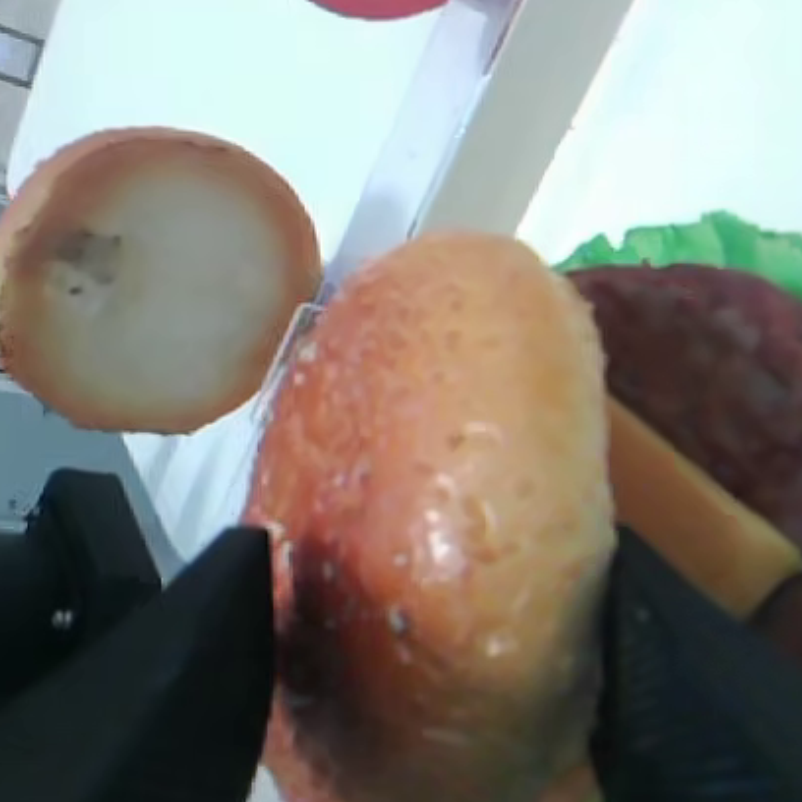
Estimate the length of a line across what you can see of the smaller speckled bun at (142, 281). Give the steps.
True size ≈ 9.1 cm
Edge pixels: (61, 414), (227, 142)
Size in pixels = sqrt((227 - 61)^2 + (414 - 142)^2) = 319 px
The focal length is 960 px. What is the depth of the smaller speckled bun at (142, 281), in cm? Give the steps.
Depth = focal length * true size / size in pixels = 960 * 9.1 / 319 = 27.4 cm
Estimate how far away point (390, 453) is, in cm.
10.8
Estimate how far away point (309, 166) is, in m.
0.34
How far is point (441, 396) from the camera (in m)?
0.11
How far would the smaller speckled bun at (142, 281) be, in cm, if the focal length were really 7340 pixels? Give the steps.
Depth = focal length * true size / size in pixels = 7340 * 9.1 / 319 = 209.4 cm
